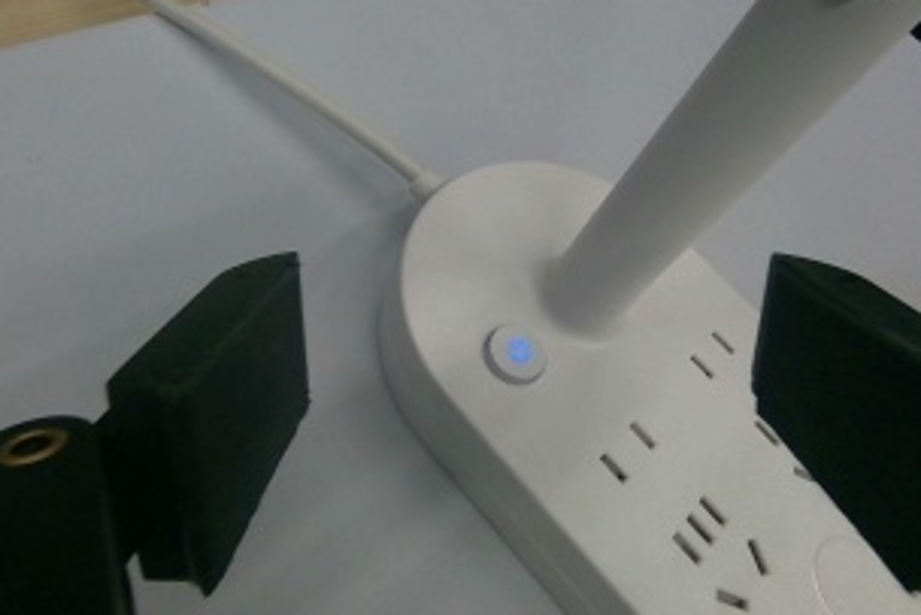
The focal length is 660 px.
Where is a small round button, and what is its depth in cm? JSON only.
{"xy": [513, 349], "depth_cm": 16.5}
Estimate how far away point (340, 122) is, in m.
0.215
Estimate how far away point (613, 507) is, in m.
0.153
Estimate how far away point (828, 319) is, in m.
0.084
